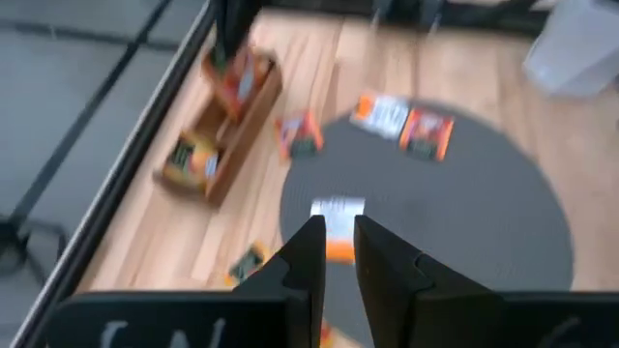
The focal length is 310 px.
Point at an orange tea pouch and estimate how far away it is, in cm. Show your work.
Location: (427, 134)
Endpoints: (404, 128), (449, 141)
Size in pixels = √((449 - 404)² + (141 - 128)²) = 47 px
Physical size ≈ 6.7 cm
Depth = focal length · physical size / size in pixels = 310 · 6.7 / 47 = 44.2 cm
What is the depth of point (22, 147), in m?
1.514
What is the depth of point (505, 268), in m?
0.376
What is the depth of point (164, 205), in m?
0.429
